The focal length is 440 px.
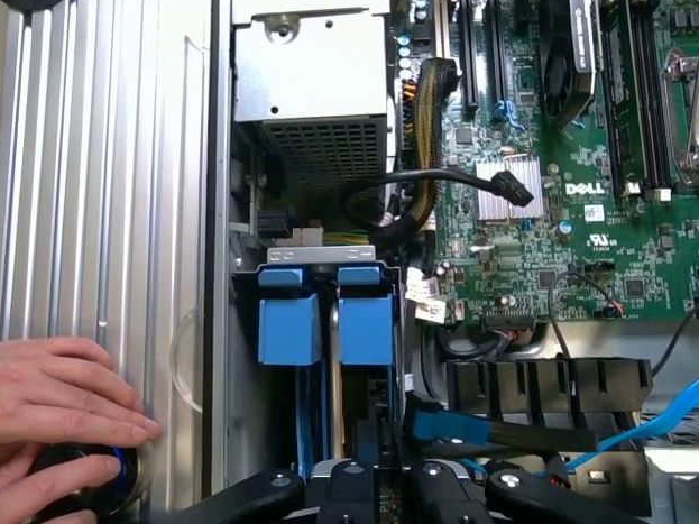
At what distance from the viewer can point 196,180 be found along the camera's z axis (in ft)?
1.193

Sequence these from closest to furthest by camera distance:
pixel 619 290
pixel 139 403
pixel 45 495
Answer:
pixel 45 495, pixel 619 290, pixel 139 403

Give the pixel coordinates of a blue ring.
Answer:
(119, 477)

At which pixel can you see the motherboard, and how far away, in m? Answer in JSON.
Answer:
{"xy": [531, 235], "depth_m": 0.313}

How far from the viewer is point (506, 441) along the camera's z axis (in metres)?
0.136

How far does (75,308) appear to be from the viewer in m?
0.355

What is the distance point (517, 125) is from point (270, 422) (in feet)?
0.853

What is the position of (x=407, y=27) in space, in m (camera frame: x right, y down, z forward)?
(0.045, -0.180, 0.339)

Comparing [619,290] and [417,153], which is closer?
[417,153]

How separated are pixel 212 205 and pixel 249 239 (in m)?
0.030

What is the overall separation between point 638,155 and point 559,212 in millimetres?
59

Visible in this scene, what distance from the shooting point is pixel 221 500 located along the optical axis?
0.303ft

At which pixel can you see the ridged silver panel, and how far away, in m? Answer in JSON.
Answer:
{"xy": [106, 196], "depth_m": 0.367}

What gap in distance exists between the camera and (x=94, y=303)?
35.5cm

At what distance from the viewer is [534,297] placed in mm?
307

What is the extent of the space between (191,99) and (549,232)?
1.004 feet

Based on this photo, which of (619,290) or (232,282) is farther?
(619,290)

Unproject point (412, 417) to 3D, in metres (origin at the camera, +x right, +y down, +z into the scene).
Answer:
(0.019, 0.046, 0.130)

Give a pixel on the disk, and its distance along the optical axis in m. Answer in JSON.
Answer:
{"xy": [365, 329], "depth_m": 0.176}

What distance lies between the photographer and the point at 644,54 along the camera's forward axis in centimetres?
32.2

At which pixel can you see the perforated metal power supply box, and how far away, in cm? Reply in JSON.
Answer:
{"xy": [312, 95], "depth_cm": 18.1}

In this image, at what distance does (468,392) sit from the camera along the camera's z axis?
0.231 m

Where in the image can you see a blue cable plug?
(447, 425)
